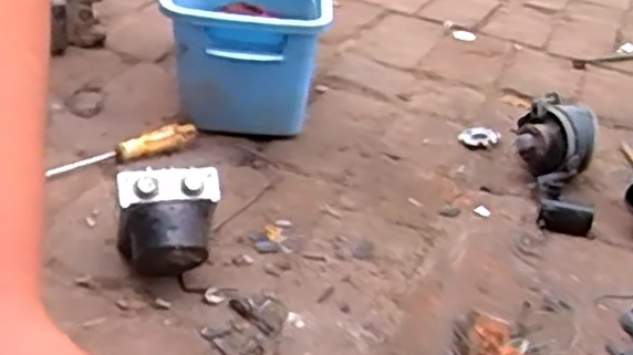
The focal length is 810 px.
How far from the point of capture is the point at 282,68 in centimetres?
91.2

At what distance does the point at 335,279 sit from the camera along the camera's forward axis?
2.550 feet

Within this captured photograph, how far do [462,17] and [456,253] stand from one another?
2.540 feet

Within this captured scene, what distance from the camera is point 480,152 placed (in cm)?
101.6

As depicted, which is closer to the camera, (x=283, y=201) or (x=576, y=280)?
(x=576, y=280)

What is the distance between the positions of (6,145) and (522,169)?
0.826 metres

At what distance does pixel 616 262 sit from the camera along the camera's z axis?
83.4 centimetres

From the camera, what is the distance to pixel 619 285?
0.791 meters

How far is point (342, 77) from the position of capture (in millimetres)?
1165

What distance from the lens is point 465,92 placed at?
3.820 ft

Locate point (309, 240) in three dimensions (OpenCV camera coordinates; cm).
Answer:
(-0.7, 6.5, 83.5)

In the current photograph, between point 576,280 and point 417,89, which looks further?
point 417,89

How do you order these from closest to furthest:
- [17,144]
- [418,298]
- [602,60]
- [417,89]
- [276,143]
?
[17,144] < [418,298] < [276,143] < [417,89] < [602,60]

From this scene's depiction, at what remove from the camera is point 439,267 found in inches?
31.82

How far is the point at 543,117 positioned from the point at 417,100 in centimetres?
24.1

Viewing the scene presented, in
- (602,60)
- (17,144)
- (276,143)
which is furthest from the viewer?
(602,60)

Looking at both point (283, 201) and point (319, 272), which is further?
point (283, 201)

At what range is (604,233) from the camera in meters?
0.876

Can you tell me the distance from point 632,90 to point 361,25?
18.35 inches

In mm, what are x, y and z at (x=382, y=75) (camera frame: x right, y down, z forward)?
(100, -155, 1214)

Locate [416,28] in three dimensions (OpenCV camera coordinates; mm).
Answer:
(180, -269, 1430)

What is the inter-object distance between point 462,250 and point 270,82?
290 millimetres

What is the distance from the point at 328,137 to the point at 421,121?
5.67 inches
